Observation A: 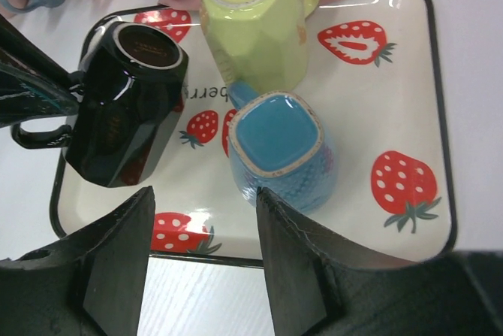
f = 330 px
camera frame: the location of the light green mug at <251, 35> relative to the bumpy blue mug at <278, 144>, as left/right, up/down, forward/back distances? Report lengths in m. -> 0.011 m to the left / 0.076 m up / 0.033 m forward.
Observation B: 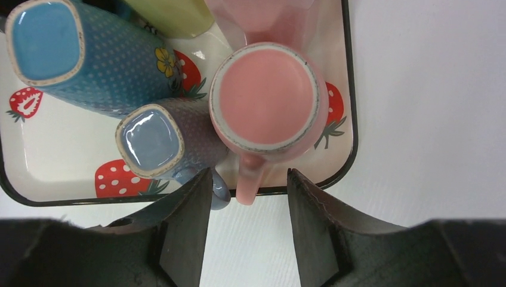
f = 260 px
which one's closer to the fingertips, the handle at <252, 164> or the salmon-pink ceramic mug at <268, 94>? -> The handle.
